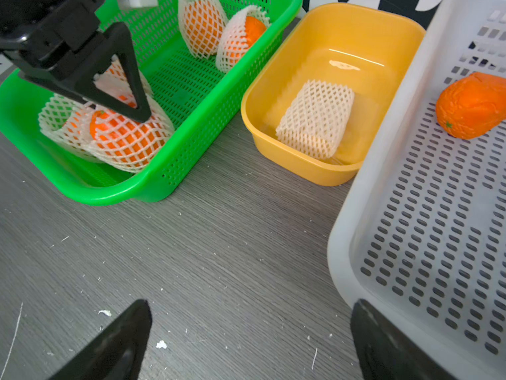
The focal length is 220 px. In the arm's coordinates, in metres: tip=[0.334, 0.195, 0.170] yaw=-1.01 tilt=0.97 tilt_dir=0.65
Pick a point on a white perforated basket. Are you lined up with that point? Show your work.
White perforated basket: at (455, 243)
Going straight down, the gripper lands at: (274, 312)
Offset right in the picture ≈ 0.193 m
Offset up in the picture ≈ 0.061 m
Picture right, in the arm's axes = (cos(yaw), sin(yaw)) = (cos(-1.01), sin(-1.01)) = (0.532, -0.847)
Picture up, in the arm's axes = (-sin(yaw), cos(yaw)) = (0.847, 0.532)
Move = offset right · picture right + offset up · picture up = 0.193 · (0.532, -0.847) + 0.061 · (0.847, 0.532) = (0.154, -0.131) m
Target = tip + move = (0.334, 0.195) + (0.154, -0.131) = (0.488, 0.064) m
Distance to move = √(0.154² + (-0.131)²) = 0.202 m
Lined up (within 0.02 m)? 0.202 ≥ 0.02, so no
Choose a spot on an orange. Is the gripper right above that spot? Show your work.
Orange: at (481, 99)
Going straight down, the gripper lands at: (274, 312)
Offset right in the picture ≈ 0.229 m
Offset up in the picture ≈ 0.186 m
Picture right, in the arm's axes = (cos(yaw), sin(yaw)) = (cos(-1.01), sin(-1.01)) = (0.532, -0.847)
Picture up, in the arm's axes = (-sin(yaw), cos(yaw)) = (0.847, 0.532)
Move = offset right · picture right + offset up · picture up = 0.229 · (0.532, -0.847) + 0.186 · (0.847, 0.532) = (0.279, -0.095) m
Target = tip + move = (0.334, 0.195) + (0.279, -0.095) = (0.613, 0.100) m
Distance to move = √(0.279² + (-0.095)²) = 0.295 m
Lined up (within 0.02 m)? 0.295 ≥ 0.02, so no
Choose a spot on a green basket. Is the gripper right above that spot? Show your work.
Green basket: at (202, 103)
Going straight down, the gripper lands at: (274, 312)
Offset right in the picture ≈ -0.061 m
Offset up in the picture ≈ 0.173 m
Picture right, in the arm's axes = (cos(yaw), sin(yaw)) = (cos(-1.01), sin(-1.01)) = (0.532, -0.847)
Picture up, in the arm's axes = (-sin(yaw), cos(yaw)) = (0.847, 0.532)
Move = offset right · picture right + offset up · picture up = -0.061 · (0.532, -0.847) + 0.173 · (0.847, 0.532) = (0.114, 0.144) m
Target = tip + move = (0.334, 0.195) + (0.114, 0.144) = (0.448, 0.339) m
Distance to move = √(0.114² + 0.144²) = 0.184 m
Lined up (within 0.02 m)? 0.184 ≥ 0.02, so no
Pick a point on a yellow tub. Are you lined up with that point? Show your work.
Yellow tub: at (351, 45)
Going straight down, the gripper lands at: (274, 312)
Offset right in the picture ≈ 0.135 m
Offset up in the picture ≈ 0.348 m
Picture right, in the arm's axes = (cos(yaw), sin(yaw)) = (cos(-1.01), sin(-1.01)) = (0.532, -0.847)
Picture up, in the arm's axes = (-sin(yaw), cos(yaw)) = (0.847, 0.532)
Move = offset right · picture right + offset up · picture up = 0.135 · (0.532, -0.847) + 0.348 · (0.847, 0.532) = (0.367, 0.071) m
Target = tip + move = (0.334, 0.195) + (0.367, 0.071) = (0.701, 0.266) m
Distance to move = √(0.367² + 0.071²) = 0.374 m
Lined up (within 0.02 m)? 0.374 ≥ 0.02, so no
